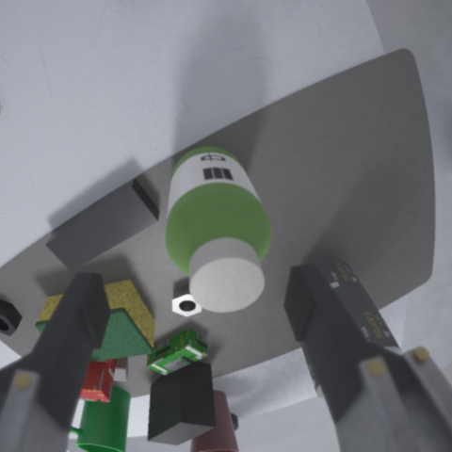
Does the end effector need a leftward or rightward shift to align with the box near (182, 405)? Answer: left
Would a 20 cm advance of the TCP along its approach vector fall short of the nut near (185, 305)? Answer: no
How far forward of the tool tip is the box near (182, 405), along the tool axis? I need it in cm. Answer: ~6.9 cm
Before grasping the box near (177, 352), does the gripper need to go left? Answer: yes
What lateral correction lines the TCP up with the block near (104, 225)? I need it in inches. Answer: 2.5 in left
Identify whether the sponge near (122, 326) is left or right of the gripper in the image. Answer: left
